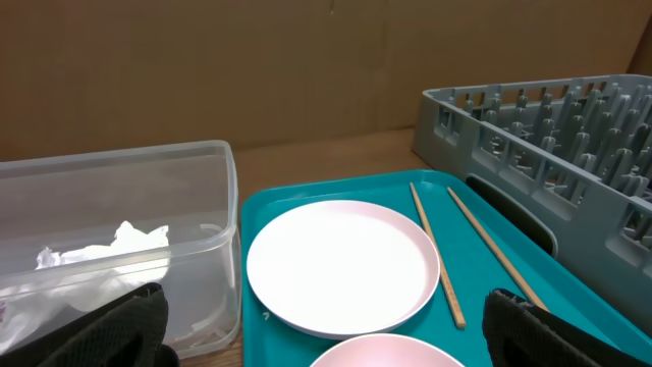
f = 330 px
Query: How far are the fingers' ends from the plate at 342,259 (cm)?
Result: About 25.3 cm
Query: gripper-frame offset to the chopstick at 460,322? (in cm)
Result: 11.3 cm to the right, 15.4 cm down, 12.7 cm forward
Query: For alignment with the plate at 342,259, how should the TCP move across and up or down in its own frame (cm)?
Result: 1.7 cm to the right, 14.9 cm down
